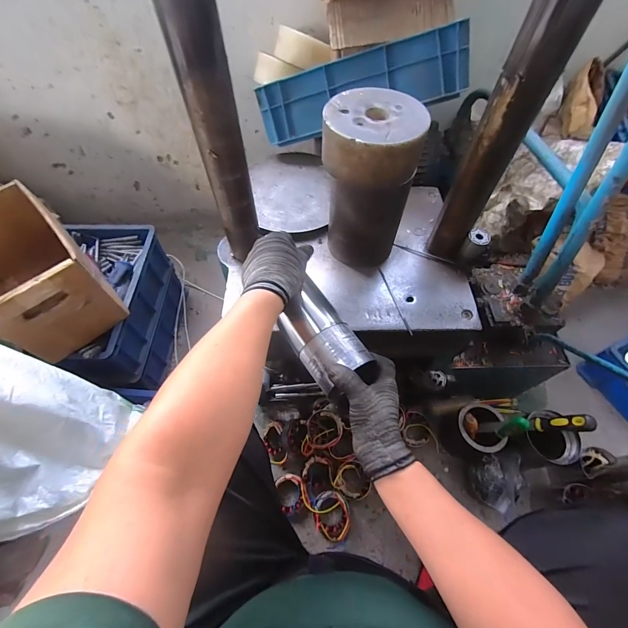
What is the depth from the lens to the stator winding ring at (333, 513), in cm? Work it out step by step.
Opposite edges: (332, 490), (332, 542)
True span parallel to the image plane ≈ 12.4 cm
Span in pixels = 542 − 490 = 52 px
Focal length ≈ 320 px
Distance = focal length × true span / span in pixels = 320 × 12.4 / 52 = 76.3 cm
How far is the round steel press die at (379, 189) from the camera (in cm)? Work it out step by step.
Opposite edges: (391, 89), (339, 261)
True span parallel to the image plane ≈ 31.0 cm
Span in pixels = √((391 − 339)² + (261 − 89)²) = 180 px
Distance = focal length × true span / span in pixels = 320 × 31.0 / 180 = 55.1 cm
